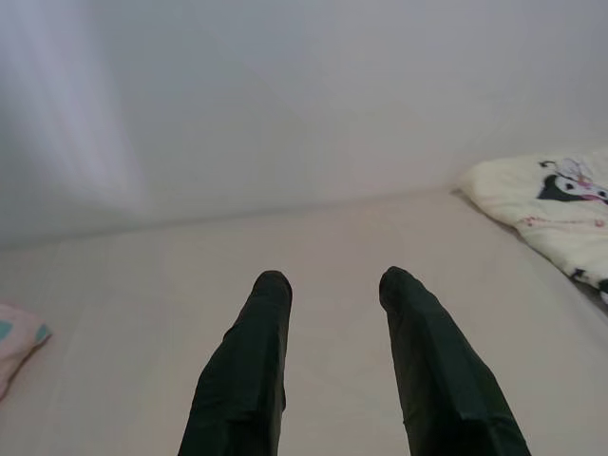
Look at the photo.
distance camera to point (547, 16): 0.841 metres
range point (547, 16) to point (510, 212): 0.437 metres
depth at point (382, 69): 0.843 metres
